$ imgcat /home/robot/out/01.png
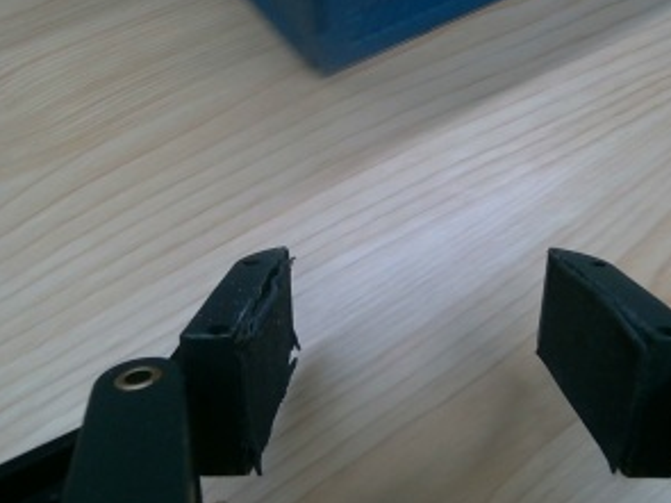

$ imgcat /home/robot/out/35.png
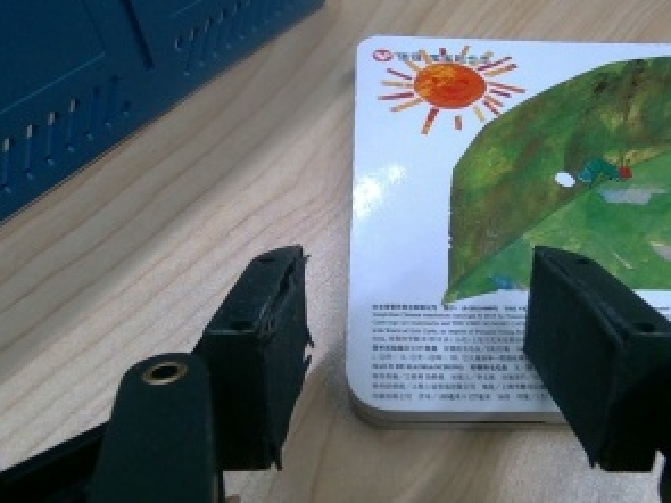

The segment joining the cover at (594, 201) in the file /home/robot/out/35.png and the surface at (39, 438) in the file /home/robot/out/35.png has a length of 14.5 cm.
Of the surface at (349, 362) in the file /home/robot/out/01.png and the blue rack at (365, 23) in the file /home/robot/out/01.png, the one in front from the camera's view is the surface at (349, 362) in the file /home/robot/out/01.png.
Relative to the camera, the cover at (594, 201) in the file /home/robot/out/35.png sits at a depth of 12.9 cm.
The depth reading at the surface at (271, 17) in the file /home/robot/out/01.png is 17.7 cm.
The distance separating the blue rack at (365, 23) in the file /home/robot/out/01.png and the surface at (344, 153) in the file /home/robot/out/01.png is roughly 4.5 cm.
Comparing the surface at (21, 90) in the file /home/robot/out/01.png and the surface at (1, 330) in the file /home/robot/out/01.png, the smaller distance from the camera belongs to the surface at (1, 330) in the file /home/robot/out/01.png.
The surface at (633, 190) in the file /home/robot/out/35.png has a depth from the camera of 13.0 cm.
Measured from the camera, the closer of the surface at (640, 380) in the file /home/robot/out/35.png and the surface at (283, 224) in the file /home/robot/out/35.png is the surface at (640, 380) in the file /home/robot/out/35.png.
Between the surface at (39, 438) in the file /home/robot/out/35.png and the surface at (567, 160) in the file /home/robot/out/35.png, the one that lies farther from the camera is the surface at (567, 160) in the file /home/robot/out/35.png.
